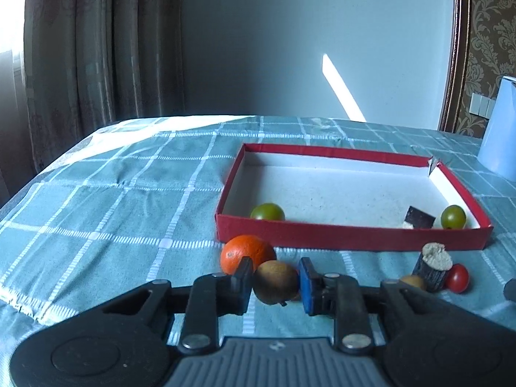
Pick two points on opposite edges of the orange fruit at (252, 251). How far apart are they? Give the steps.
Physical size ≈ 4.2 cm
Edges: (220, 257), (272, 248)
Size in the image = √((272 - 220)² + (257 - 248)²) = 53 px
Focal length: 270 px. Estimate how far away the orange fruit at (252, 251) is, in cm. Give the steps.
Depth = focal length × physical size / size in the image = 270 × 4.2 / 53 = 21.4 cm
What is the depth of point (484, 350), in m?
0.045
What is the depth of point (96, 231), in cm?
25.9
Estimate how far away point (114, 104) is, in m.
0.862
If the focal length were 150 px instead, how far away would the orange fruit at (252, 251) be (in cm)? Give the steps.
Depth = focal length × physical size / size in the image = 150 × 4.2 / 53 = 11.9 cm
